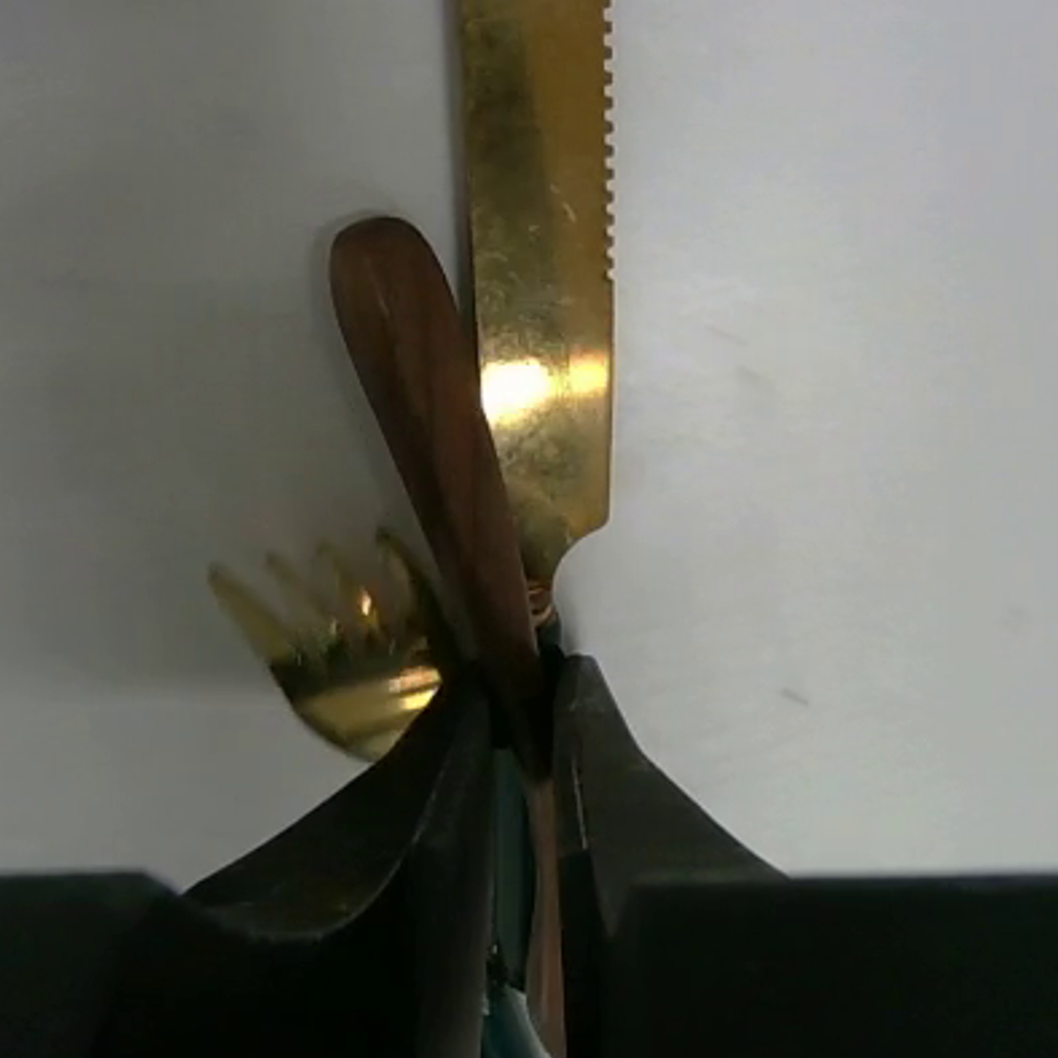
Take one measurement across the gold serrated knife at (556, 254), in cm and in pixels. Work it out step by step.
Actual size ≈ 1.5 cm
Opposite edges: (472, 258), (611, 253)
Apparent size = √((611 − 472)² + (258 − 253)²) = 139 px
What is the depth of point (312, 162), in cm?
10.9
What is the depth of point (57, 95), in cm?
10.0
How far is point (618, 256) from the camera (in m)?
0.12
